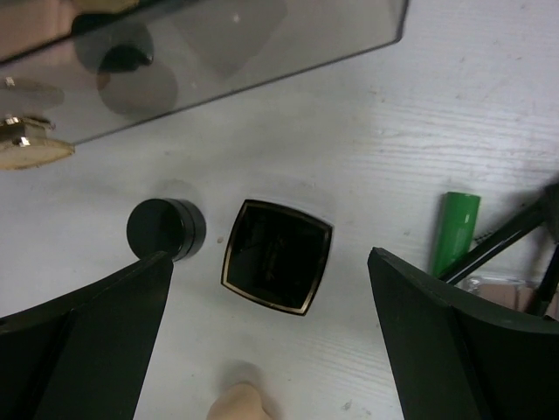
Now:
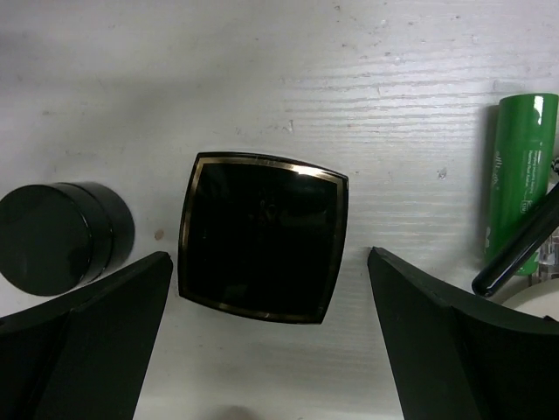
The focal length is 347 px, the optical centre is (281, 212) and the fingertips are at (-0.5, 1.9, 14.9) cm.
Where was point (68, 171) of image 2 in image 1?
[173, 190]
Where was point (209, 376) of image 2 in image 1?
[235, 339]
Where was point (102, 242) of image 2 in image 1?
[188, 239]
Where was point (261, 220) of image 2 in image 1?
[276, 245]
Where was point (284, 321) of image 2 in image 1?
[282, 310]
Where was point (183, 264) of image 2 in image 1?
[226, 264]
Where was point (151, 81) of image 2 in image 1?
[232, 145]
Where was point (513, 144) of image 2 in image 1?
[450, 222]
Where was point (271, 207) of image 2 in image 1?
[283, 238]
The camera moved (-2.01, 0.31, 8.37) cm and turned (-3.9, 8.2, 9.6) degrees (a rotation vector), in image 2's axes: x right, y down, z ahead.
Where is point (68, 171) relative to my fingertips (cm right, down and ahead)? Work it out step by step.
Match in image 1: (173, 190)
Lens distortion: small
Without the rotation = (173, 190) rotated by (3.9, -8.2, -9.6) degrees = (111, 188)
Shift in x = 111 − 68 = 43 px
Pixels from centre = 111 − 281 = -170 px
Depth = (focal length × move right − pixels from centre × move ahead) / shift = (347 × (-2.01) − (-170) × 8.37) / 43 = (-697.47 − (-1422.9)) / 43 = 725.43 / 43 = 16.9 cm
Right of the camera = (x − centre x) × depth / focal length = (68 − 281) × 16.9 / 347 = -10.4 cm
Down from the camera = (y − centre y) × depth / focal length = (171 − 212) × 16.9 / 347 = -2.0 cm
From the fingertips = (right, down, depth) − fingertips = (-10.4, -2.0, 16.9) − (-0.5, 1.9, 14.9) = (-9.9, -3.9, 2.0) cm
Would closing now pinch that exact spot? no
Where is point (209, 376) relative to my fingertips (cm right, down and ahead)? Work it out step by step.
Match in image 1: (235, 339)
Lens distortion: small
Without the rotation = (235, 339) rotated by (3.9, -8.2, -9.6) degrees = (205, 326)
Shift in y = 326 − 376 = -50 px
Pixels from centre = 326 − 212 = 114 px
Depth = (focal length × move down − pixels from centre × move ahead) / shift = (347 × 0.31 − 114 × 8.37) / (-50) = (107.57 − 954.18) / (-50) = -846.61 / (-50) = 16.9 cm
Right of the camera = (x − centre x) × depth / focal length = (209 − 281) × 16.9 / 347 = -3.5 cm
Down from the camera = (y − centre y) × depth / focal length = (376 − 212) × 16.9 / 347 = 8.0 cm
From the fingertips = (right, down, depth) − fingertips = (-3.5, 8.0, 16.9) − (-0.5, 1.9, 14.9) = (-3.0, 6.1, 2.0) cm
Would closing now pinch that exact spot? no
